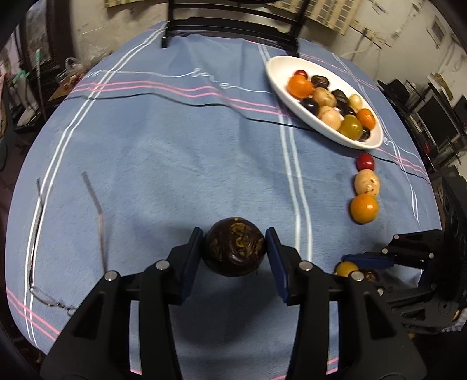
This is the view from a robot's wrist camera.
Input: Grasp planning: width of the dark brown round fruit located at (233, 251)?
[A] 4.0 cm [B] 1.9 cm [C] 8.5 cm
Output: A
Input: Depth reading at the dark brown round fruit located at (233, 251)?
[A] 5.4 cm [B] 1.5 cm [C] 10.2 cm [D] 2.9 cm
Output: C
